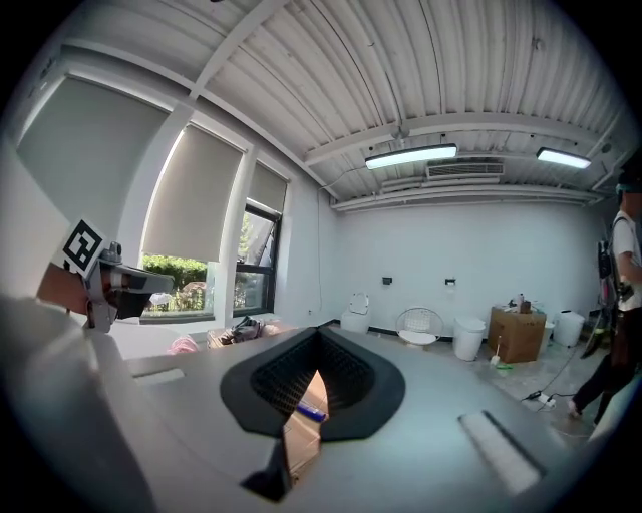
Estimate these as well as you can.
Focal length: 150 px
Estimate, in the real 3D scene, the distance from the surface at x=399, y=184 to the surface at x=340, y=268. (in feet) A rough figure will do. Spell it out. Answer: Seven feet.
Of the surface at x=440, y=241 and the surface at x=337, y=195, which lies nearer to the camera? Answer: The surface at x=440, y=241.
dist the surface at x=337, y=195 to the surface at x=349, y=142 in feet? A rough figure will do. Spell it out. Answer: Five feet.
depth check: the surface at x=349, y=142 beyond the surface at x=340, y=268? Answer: No.
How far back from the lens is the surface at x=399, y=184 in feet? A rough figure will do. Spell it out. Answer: Eight feet.
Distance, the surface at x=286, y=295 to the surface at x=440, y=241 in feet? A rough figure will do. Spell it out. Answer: Nine feet.
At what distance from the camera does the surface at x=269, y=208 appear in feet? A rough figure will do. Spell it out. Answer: Seven feet.
